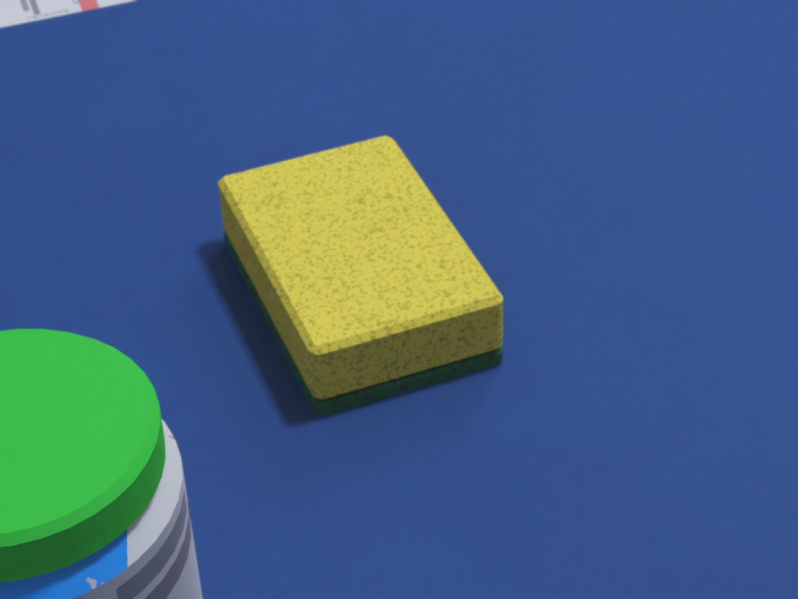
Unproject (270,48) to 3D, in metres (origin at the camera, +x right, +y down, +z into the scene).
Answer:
(-0.051, -0.100, 0.731)

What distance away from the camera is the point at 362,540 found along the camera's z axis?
52.7 cm

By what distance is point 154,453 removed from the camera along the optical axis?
1.354 feet

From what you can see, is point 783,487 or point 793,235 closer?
point 783,487

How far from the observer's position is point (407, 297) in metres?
0.566

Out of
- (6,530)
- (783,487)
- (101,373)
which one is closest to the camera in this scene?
(6,530)

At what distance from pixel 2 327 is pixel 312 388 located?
0.115 metres

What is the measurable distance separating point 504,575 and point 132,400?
0.464 ft

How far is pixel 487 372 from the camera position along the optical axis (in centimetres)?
58.0

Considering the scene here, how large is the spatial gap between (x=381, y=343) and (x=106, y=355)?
5.44 inches

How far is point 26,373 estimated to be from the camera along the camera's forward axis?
0.430m

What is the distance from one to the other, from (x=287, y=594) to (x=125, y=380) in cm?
11.1

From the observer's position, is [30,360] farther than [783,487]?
No

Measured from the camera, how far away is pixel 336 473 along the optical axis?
0.548m

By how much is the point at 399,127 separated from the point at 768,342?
173mm

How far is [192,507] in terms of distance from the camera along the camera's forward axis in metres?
0.539

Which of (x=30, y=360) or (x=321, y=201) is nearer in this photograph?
(x=30, y=360)

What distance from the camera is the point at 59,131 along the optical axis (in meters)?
0.691

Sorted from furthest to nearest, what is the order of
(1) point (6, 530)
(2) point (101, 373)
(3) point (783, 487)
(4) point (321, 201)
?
(4) point (321, 201), (3) point (783, 487), (2) point (101, 373), (1) point (6, 530)

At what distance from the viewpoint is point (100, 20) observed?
2.467 feet

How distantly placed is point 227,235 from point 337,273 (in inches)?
2.56

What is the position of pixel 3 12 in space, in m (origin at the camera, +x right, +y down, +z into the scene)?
(-0.164, -0.119, 0.758)

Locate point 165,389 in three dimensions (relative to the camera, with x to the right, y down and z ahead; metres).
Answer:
(-0.074, 0.029, 0.579)
